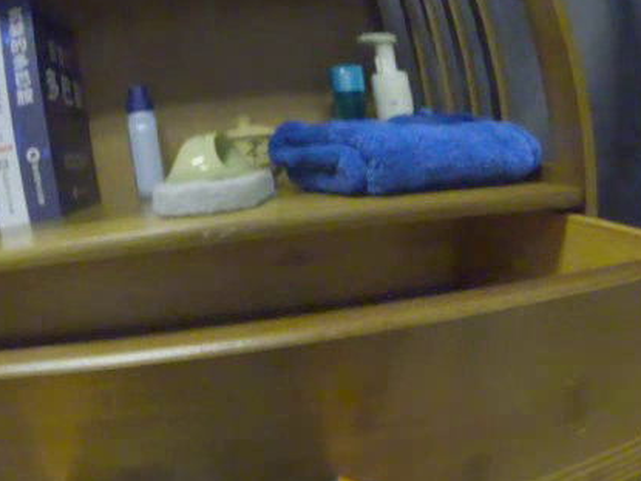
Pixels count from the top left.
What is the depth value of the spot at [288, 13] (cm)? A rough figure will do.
60cm
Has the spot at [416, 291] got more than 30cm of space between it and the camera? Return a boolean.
true
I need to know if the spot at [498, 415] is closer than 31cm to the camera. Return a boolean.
true
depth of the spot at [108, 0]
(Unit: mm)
542mm
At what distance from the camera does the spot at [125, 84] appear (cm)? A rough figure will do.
57cm
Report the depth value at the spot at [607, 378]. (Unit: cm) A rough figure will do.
16cm
